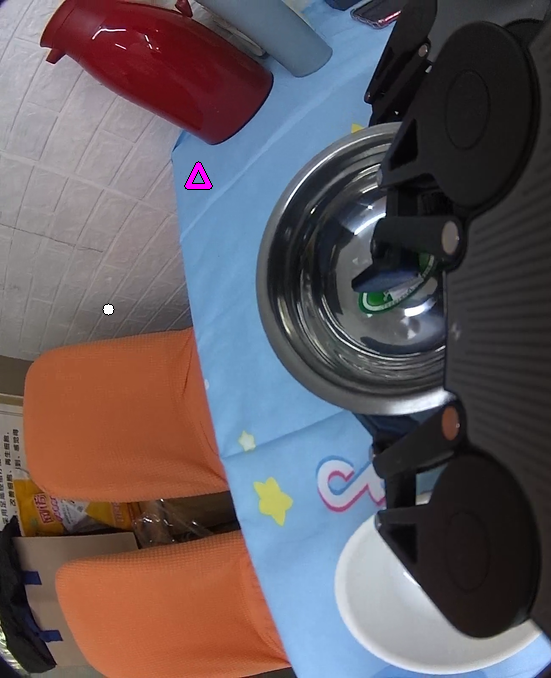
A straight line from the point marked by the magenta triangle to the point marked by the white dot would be 563 mm long.
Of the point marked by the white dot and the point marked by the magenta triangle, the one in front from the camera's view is the point marked by the magenta triangle.
